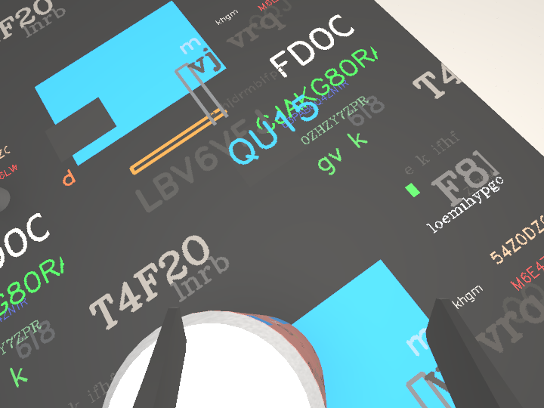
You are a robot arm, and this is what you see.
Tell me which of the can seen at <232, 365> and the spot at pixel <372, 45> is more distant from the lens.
The spot at pixel <372, 45>.

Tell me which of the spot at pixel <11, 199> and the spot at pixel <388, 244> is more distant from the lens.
The spot at pixel <11, 199>.

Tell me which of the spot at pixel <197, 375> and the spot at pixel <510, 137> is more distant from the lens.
The spot at pixel <510, 137>.

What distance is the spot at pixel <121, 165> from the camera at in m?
0.271 m.

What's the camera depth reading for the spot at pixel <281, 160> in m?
0.257 m.

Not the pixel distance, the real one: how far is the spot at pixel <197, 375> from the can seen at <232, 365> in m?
0.012 m.

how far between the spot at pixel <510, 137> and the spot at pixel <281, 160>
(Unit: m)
0.149 m.

